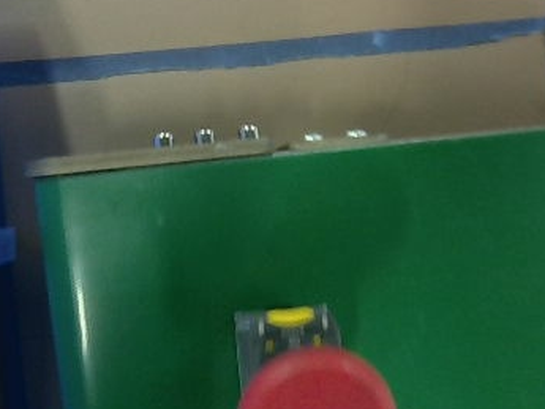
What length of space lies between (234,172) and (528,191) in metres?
0.10

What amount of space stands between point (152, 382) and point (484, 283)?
115 millimetres

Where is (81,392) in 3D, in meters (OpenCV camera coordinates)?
(-0.063, 0.062, 0.235)

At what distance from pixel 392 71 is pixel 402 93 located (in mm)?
10

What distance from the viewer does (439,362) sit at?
0.25 metres

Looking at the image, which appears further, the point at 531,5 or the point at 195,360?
the point at 531,5

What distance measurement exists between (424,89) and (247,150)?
11.3cm

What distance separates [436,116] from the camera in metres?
0.32

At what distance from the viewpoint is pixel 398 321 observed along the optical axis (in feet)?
0.81

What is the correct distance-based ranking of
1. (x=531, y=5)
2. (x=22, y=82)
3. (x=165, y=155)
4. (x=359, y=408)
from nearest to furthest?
(x=359, y=408) → (x=165, y=155) → (x=22, y=82) → (x=531, y=5)

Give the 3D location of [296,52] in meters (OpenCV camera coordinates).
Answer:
(0.010, -0.064, 0.313)

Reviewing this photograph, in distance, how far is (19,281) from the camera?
0.982 feet

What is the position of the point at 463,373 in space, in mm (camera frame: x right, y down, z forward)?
(64, 57, 249)

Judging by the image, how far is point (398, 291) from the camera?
246 mm

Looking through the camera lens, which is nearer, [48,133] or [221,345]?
[221,345]

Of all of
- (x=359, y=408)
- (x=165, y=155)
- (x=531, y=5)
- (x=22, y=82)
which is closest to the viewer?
(x=359, y=408)

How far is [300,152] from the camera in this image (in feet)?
0.79

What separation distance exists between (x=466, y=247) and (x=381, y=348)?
4.4cm

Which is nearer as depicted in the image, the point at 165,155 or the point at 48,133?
the point at 165,155

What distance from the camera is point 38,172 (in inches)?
9.09

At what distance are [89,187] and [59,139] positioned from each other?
3.13 inches

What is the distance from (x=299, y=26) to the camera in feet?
1.02

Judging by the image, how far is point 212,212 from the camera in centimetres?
23.7
